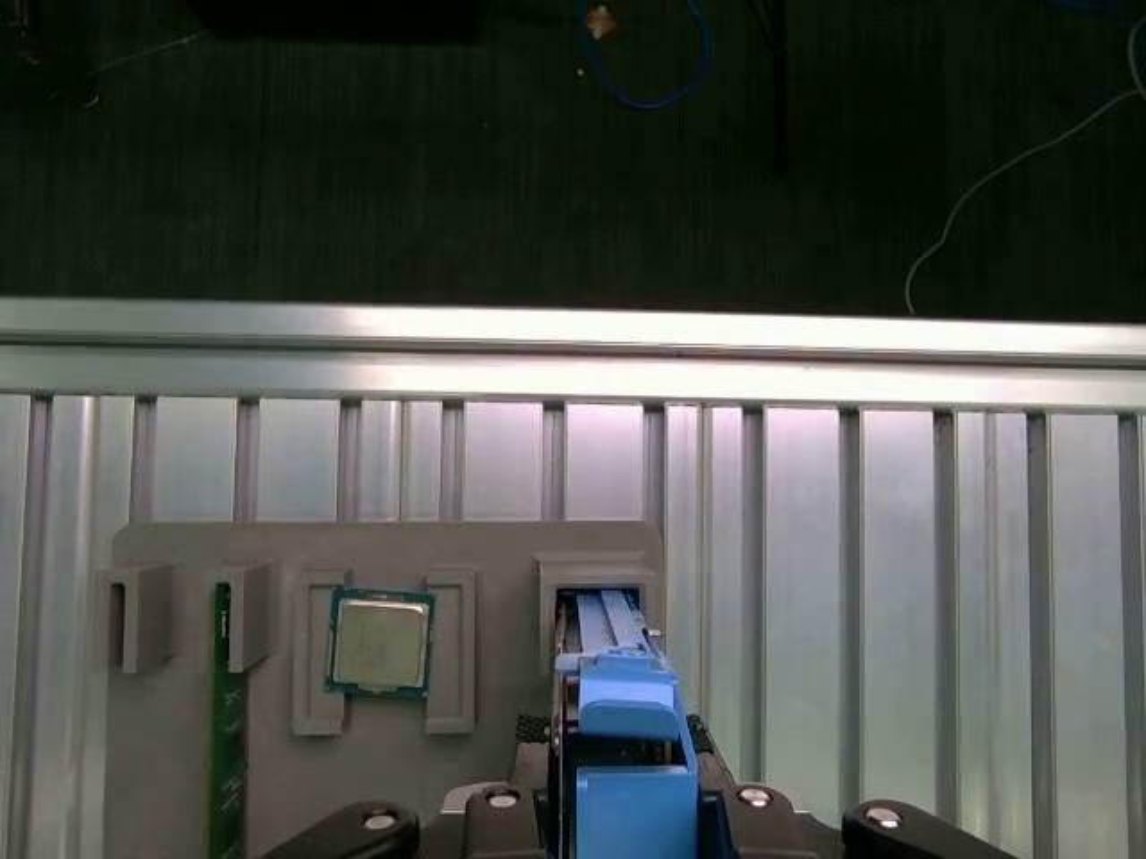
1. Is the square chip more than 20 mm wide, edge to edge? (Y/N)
Y
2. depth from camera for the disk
about 125 mm
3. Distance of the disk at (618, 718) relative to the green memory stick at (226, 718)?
about 183 mm
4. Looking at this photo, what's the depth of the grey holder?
about 269 mm
